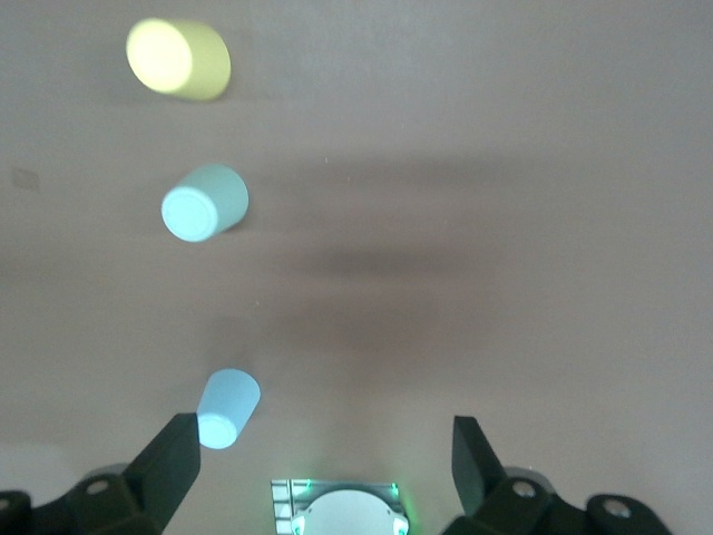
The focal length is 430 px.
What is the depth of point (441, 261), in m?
0.520
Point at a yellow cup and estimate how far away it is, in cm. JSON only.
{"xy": [179, 58], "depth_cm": 37.1}
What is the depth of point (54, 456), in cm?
66.3
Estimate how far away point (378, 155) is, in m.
0.476
